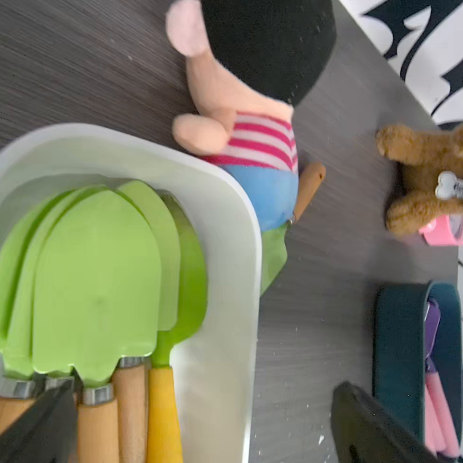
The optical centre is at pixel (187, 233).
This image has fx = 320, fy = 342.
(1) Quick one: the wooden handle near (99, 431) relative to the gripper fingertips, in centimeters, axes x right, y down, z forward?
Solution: [-5.3, 5.3, 7.6]
